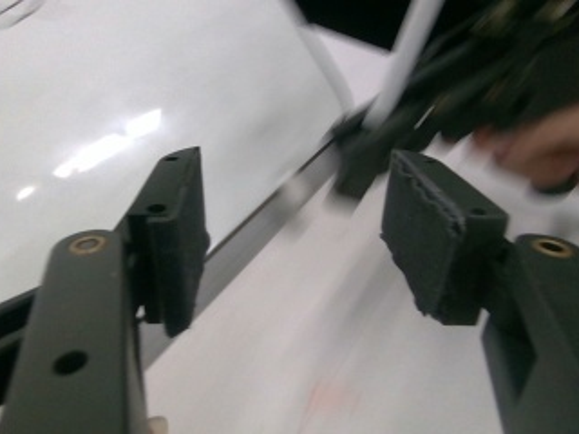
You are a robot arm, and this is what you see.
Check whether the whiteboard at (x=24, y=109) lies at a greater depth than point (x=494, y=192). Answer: no
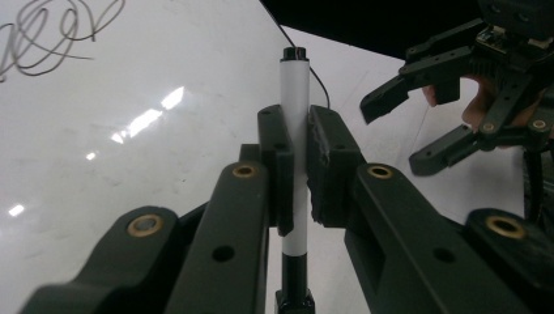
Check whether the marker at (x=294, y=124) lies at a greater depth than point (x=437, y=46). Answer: no
